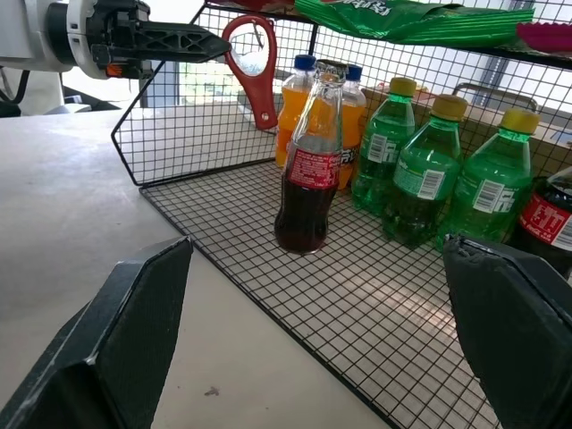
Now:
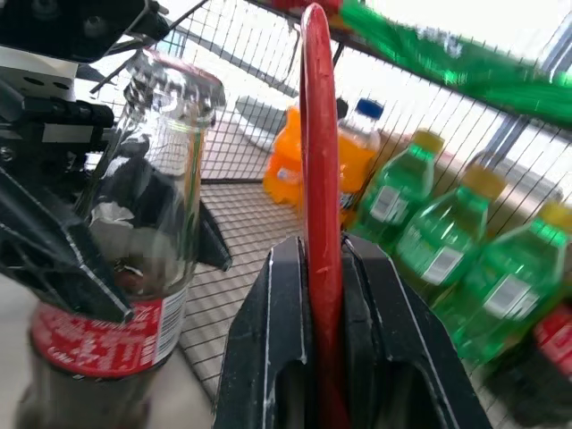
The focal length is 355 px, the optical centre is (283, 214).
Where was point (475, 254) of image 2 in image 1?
[457, 170]
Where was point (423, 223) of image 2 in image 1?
[407, 156]
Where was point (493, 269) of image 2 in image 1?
[473, 178]
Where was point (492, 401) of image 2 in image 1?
hidden
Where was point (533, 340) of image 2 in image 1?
[520, 226]
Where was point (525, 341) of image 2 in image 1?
[515, 230]
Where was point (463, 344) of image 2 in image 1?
hidden
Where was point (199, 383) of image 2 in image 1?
[254, 304]
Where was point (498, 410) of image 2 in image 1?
hidden
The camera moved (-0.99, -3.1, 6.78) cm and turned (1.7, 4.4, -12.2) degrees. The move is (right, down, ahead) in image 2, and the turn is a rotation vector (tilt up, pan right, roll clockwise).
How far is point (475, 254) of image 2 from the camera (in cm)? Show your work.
Same point in image 1: (457, 170)
Lens distortion: small
With the camera's turn undone = (457, 170) rotated by (-1.7, -4.4, 12.2) degrees = (428, 215)
Parallax in x = 428 - 475 = -47 px
Pixels from centre = 428 - 283 = 145 px
Depth = (focal length · move right - pixels from centre · move ahead) / parallax = (355 · (-0.99) - 145 · 6.78) / (-47) = (-351.45 - 983.1) / (-47) = -1334.55 / (-47) = 28.4 cm
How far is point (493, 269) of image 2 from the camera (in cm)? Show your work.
Same point in image 1: (473, 178)
Lens distortion: small
With the camera's turn undone = (473, 178) rotated by (-1.7, -4.4, 12.2) degrees = (441, 226)
Parallax in x = 441 - 493 = -52 px
Pixels from centre = 441 - 283 = 158 px
Depth = (focal length · move right - pixels from centre · move ahead) / parallax = (355 · (-0.99) - 158 · 6.78) / (-52) = (-351.45 - 1071.24) / (-52) = -1422.69 / (-52) = 27.4 cm
